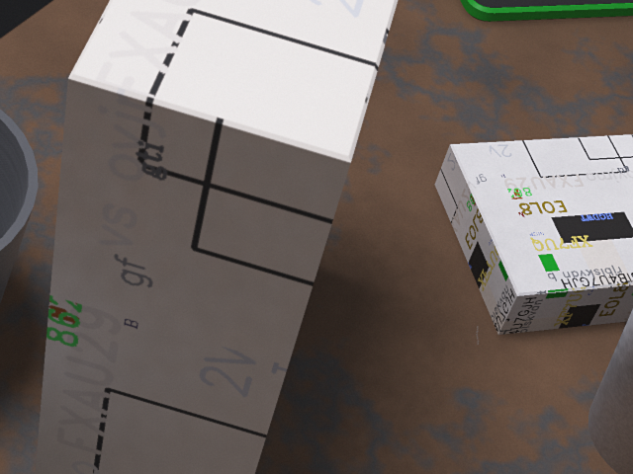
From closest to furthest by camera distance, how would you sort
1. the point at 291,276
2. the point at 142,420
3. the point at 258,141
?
the point at 258,141 < the point at 291,276 < the point at 142,420

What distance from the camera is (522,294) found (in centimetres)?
50.8

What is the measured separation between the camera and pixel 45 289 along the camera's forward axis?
1.632 feet

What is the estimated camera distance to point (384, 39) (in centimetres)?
30.0

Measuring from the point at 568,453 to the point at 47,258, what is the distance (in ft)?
0.67

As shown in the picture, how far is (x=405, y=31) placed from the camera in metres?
0.64

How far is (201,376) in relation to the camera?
334mm

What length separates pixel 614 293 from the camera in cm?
52.4

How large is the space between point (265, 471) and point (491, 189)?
152 millimetres

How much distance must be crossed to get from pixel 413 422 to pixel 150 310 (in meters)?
0.19

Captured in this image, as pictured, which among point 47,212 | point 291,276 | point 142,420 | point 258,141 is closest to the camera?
point 258,141

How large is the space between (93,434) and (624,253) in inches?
9.88

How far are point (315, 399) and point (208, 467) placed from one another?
0.426ft

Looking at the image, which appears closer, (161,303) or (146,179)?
(146,179)

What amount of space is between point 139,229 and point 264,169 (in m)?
0.04

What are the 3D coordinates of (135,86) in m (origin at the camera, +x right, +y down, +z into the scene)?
(-0.036, -0.030, 0.274)

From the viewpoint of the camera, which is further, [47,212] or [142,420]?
[47,212]

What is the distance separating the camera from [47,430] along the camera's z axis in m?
0.37

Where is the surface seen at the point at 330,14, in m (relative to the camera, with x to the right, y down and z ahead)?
(0.003, -0.049, 0.301)

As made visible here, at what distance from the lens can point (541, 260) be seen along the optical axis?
20.50 inches

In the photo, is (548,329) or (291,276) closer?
(291,276)

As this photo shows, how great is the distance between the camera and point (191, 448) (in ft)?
1.17

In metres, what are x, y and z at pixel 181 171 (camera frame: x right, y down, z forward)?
(-0.028, -0.014, 0.285)
